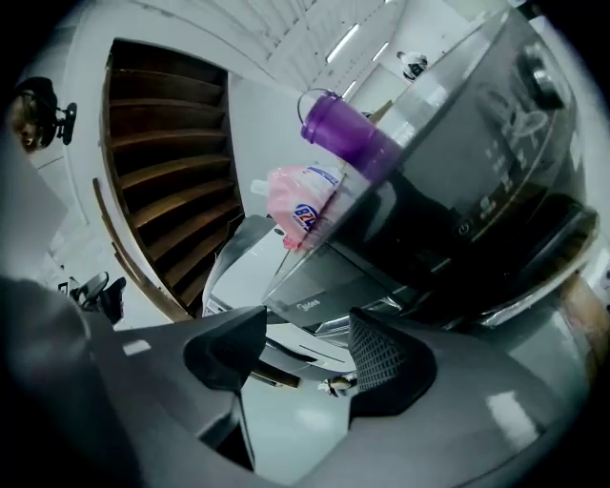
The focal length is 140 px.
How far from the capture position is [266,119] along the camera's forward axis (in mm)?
1196

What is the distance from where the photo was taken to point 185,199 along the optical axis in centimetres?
100.0

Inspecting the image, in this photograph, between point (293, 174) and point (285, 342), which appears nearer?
point (293, 174)

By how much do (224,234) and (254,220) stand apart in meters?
1.139

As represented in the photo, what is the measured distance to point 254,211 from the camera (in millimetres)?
1744

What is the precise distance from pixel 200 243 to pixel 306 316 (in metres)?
1.564

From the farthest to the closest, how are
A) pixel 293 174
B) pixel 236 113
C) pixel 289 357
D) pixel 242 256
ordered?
pixel 236 113, pixel 289 357, pixel 242 256, pixel 293 174

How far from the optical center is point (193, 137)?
90.6 cm

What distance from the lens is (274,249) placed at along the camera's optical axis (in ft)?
1.820

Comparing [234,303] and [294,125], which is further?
[294,125]

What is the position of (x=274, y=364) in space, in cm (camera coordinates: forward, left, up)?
(65.1, 18.4, -70.3)

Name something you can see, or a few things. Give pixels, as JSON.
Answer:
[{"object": "dial", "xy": [533, 87]}]

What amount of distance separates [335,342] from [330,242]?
0.232 metres

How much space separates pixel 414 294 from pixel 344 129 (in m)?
0.391

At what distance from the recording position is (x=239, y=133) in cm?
129.1

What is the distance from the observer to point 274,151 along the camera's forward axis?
1.346 metres

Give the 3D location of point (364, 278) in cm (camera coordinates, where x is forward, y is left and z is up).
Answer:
(13.9, -5.9, -4.0)

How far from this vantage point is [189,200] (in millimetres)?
1020
